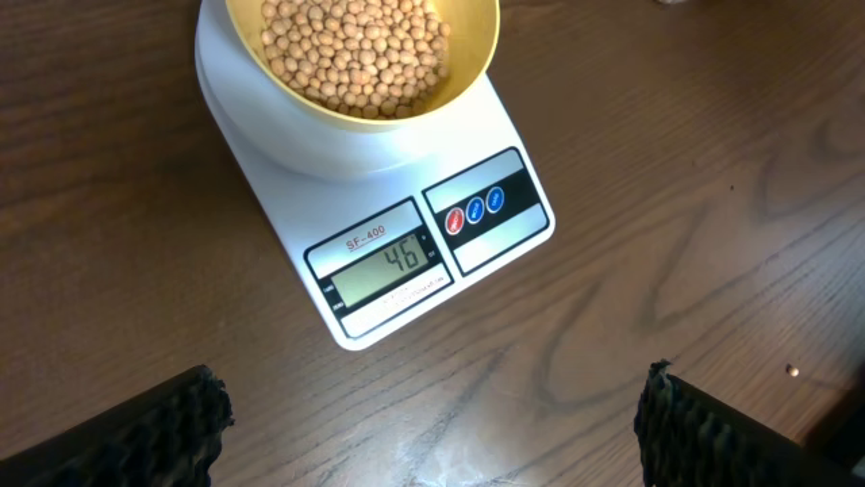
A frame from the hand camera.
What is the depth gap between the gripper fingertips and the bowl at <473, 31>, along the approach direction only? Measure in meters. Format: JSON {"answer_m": 0.171}
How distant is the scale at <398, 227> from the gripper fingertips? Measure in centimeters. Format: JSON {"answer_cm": 15.5}
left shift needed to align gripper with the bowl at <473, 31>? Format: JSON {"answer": false}
